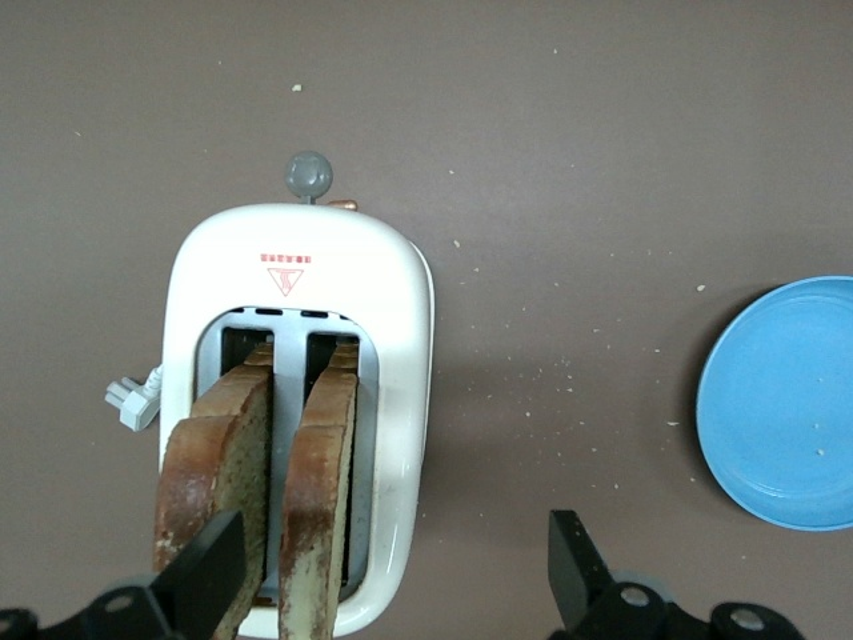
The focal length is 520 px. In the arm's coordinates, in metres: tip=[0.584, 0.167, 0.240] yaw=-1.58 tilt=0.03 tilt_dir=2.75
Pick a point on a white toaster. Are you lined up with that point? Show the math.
White toaster: at (387, 294)
Spot straight below the gripper: (411, 432)
Gap right in the picture ≈ -0.010 m
Gap up in the picture ≈ 0.067 m
Picture right, in the arm's axes = (cos(yaw), sin(yaw)) = (cos(-1.58), sin(-1.58)) = (-0.009, -1.000)
Picture up, in the arm's axes = (-sin(yaw), cos(yaw)) = (1.000, -0.009)
Move = gap right * picture right + gap up * picture up = -0.010 * (-0.009, -1.000) + 0.067 * (1.000, -0.009) = (0.067, 0.009) m
New position = tip + move = (0.584, 0.167) + (0.067, 0.009) = (0.651, 0.176) m
Length of the move = sqrt(0.067^2 + 0.009^2) = 0.068 m
Lined up (within 0.02 m)? 0.068 >= 0.02, so no
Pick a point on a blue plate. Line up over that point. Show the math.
Blue plate: at (787, 402)
Spot straight below the gripper: (411, 432)
Gap right in the picture ≈ 0.291 m
Gap up in the picture ≈ -0.031 m, after correcting for the viewing angle (in raw pixels, the point is above the landing spot)
Picture right, in the arm's axes = (cos(yaw), sin(yaw)) = (cos(-1.58), sin(-1.58)) = (-0.009, -1.000)
Picture up, in the arm's axes = (-sin(yaw), cos(yaw)) = (1.000, -0.009)
Move = gap right * picture right + gap up * picture up = 0.291 * (-0.009, -1.000) + (-0.031) * (1.000, -0.009) = (-0.034, -0.291) m
New position = tip + move = (0.584, 0.167) + (-0.034, -0.291) = (0.550, -0.124) m
Length of the move = sqrt((-0.034)^2 + (-0.291)^2) = 0.293 m
Already lined up (within 0.02 m)? 0.293 >= 0.02, so no
